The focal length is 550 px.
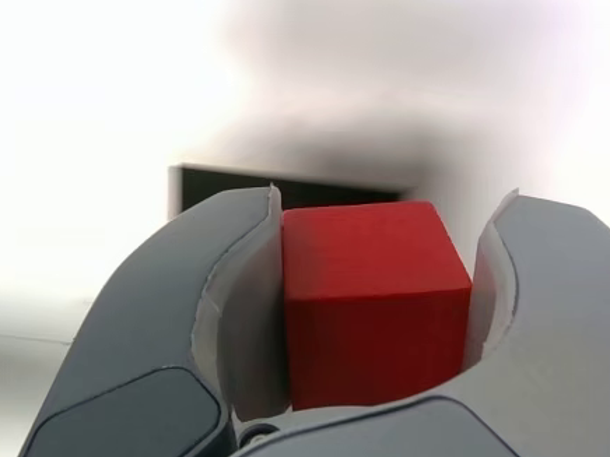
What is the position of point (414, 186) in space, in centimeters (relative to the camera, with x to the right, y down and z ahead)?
(4.5, -1.7, 23.0)

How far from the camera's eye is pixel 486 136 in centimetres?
21.8

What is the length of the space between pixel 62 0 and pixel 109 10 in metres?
0.016

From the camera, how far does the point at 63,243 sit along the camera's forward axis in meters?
0.241

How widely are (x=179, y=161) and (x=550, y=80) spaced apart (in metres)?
0.145

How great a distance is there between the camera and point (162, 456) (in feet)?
0.208

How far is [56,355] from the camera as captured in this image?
279 mm

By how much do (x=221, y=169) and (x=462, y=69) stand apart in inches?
3.93

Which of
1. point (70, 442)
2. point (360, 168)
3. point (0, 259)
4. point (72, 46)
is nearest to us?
point (70, 442)

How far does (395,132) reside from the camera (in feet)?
0.711

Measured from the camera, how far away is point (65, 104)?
0.676 ft

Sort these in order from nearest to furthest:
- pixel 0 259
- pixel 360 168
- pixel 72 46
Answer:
1. pixel 72 46
2. pixel 360 168
3. pixel 0 259

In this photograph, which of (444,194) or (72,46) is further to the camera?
(444,194)

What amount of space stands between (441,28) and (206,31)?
0.272ft

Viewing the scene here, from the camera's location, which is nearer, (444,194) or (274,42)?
(274,42)

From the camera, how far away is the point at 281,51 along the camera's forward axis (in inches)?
7.81

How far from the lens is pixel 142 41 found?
0.638 feet

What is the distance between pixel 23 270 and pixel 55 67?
0.102 m

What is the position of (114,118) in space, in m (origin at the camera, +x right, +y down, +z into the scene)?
(-0.074, -0.043, 0.210)

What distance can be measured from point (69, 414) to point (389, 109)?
17.1 centimetres

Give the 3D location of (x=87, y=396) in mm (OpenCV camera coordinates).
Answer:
(-29, 22, 71)

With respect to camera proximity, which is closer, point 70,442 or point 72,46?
point 70,442

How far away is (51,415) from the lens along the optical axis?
69 millimetres
